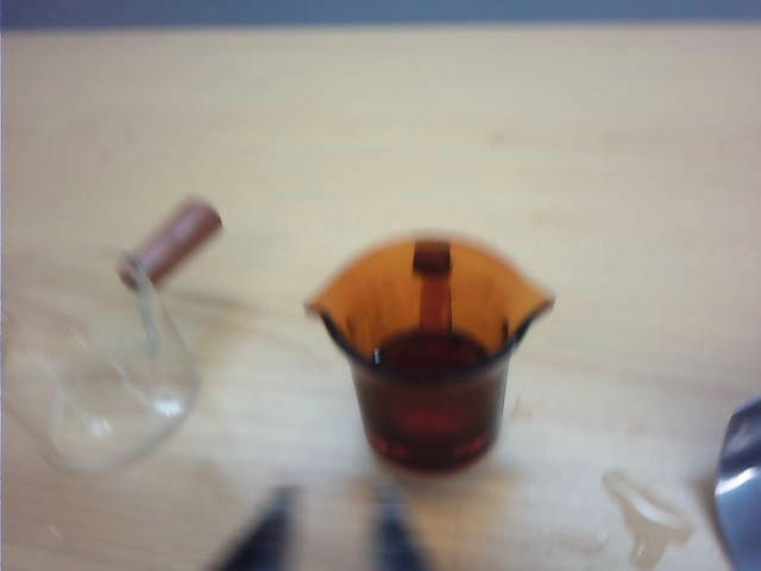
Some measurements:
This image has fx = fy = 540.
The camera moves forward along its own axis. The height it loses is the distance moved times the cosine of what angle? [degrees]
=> 47 degrees
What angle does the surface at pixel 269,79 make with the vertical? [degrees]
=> 90 degrees
